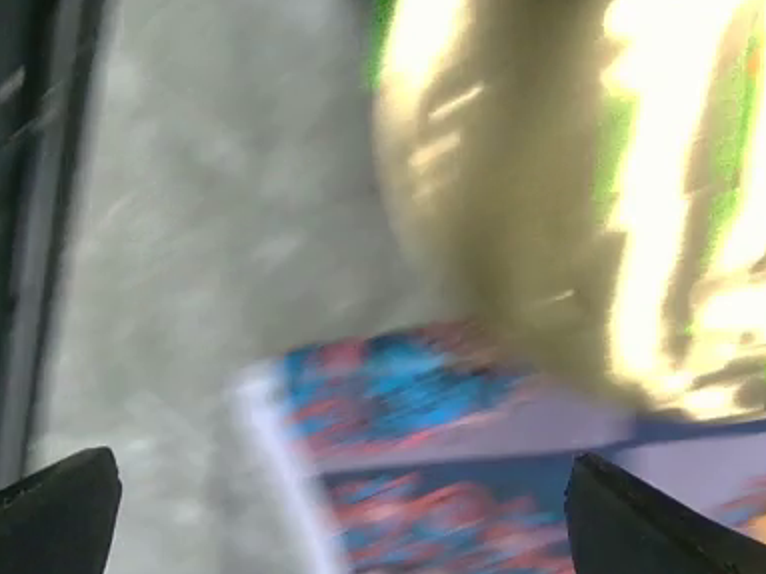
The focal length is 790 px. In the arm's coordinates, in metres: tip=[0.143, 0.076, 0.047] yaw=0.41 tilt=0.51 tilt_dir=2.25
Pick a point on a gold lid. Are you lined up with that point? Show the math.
Gold lid: at (669, 137)
Going straight down, the gripper lands at: (361, 404)
Gap right in the picture ≈ 0.047 m
Gap up in the picture ≈ 0.063 m
Picture right, in the arm's axes = (cos(yaw), sin(yaw)) = (cos(0.41), sin(0.41)) = (0.917, 0.399)
Picture up, in the arm's axes = (-sin(yaw), cos(yaw)) = (-0.399, 0.917)
Move = gap right × picture right + gap up × picture up = 0.047 × (0.917, 0.399) + 0.063 × (-0.399, 0.917) = (0.018, 0.077) m
New position = tip + move = (0.143, 0.076) + (0.018, 0.077) = (0.161, 0.153) m
Length of the move = √(0.018² + 0.077²) = 0.079 m
Lined up (within 0.02 m)? 0.079 ≥ 0.02, so no
